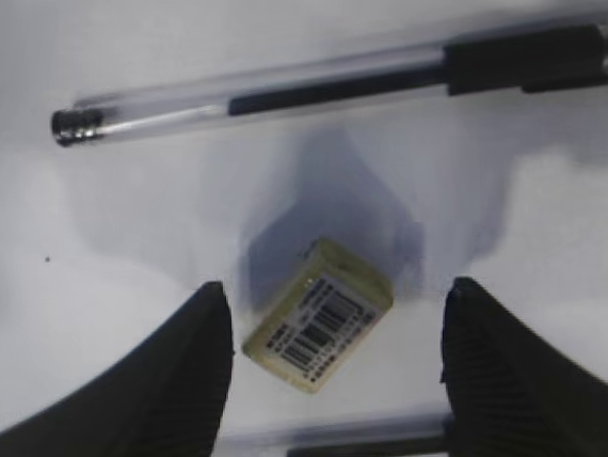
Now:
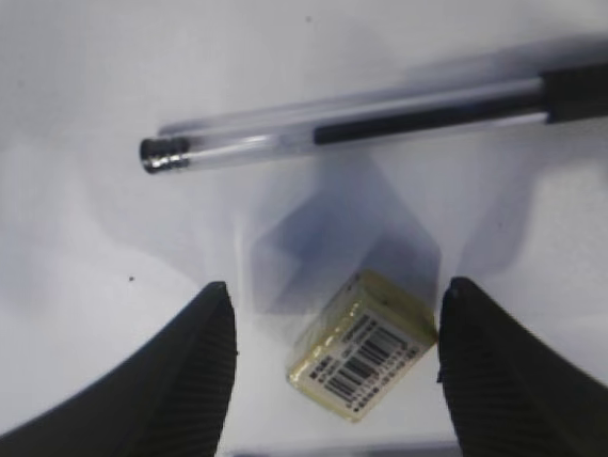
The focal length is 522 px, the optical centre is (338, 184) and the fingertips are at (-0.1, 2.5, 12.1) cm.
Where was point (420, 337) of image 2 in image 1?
[377, 302]
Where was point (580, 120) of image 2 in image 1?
[481, 92]
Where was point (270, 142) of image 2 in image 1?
[187, 113]
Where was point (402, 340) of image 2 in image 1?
[359, 304]
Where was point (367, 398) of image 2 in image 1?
[324, 367]
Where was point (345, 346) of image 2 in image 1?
[301, 312]
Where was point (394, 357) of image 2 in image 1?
[350, 322]
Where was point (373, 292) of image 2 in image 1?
[330, 256]
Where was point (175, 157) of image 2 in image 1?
[89, 130]
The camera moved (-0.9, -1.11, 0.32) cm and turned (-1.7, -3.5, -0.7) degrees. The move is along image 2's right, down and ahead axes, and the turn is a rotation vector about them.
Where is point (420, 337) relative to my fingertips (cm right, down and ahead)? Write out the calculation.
Match in image 1: (377, 302)
Lens distortion: small
With the camera's turn undone = (377, 302) rotated by (1.7, 3.5, 0.7) degrees = (408, 287)
Disparity in y = 287 − 337 = -50 px
Pixels from centre = 287 − 184 = 103 px
Depth = (focal length × move down − pixels from centre × move ahead) / disparity = (522 × (-1.11) − 103 × 0.32) / (-50) = (-579.42 − 32.96) / (-50) = -612.38 / (-50) = 12.2 cm
Right of the camera = (x − centre x) × depth / focal length = (420 − 338) × 12.2 / 522 = 1.9 cm
Down from the camera = (y − centre y) × depth / focal length = (337 − 184) × 12.2 / 522 = 3.6 cm
Offset = (right, down, depth) − fingertips = (1.9, 3.6, 12.2) − (-0.1, 2.5, 12.1) = (2.0, 1.1, 0.1) cm
Would closing now pinch that exact spot? maybe
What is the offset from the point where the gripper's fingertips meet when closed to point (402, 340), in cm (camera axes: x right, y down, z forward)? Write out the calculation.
Match in image 1: (359, 304)
Lens distortion: small
With the camera's turn undone = (359, 304) rotated by (1.7, 3.5, 0.7) degrees = (389, 289)
Disparity in y = 289 − 340 = -51 px
Pixels from centre = 289 − 184 = 105 px
Depth = (focal length × move down − pixels from centre × move ahead) / disparity = (522 × (-1.11) − 105 × 0.32) / (-51) = (-579.42 − 33.6) / (-51) = -613.02 / (-51) = 12.0 cm
Right of the camera = (x − centre x) × depth / focal length = (402 − 338) × 12.0 / 522 = 1.5 cm
Down from the camera = (y − centre y) × depth / focal length = (340 − 184) × 12.0 / 522 = 3.6 cm
Offset = (right, down, depth) − fingertips = (1.5, 3.6, 12.0) − (-0.1, 2.5, 12.1) = (1.6, 1.1, -0.1) cm
Would closing now pinch that exact spot? yes
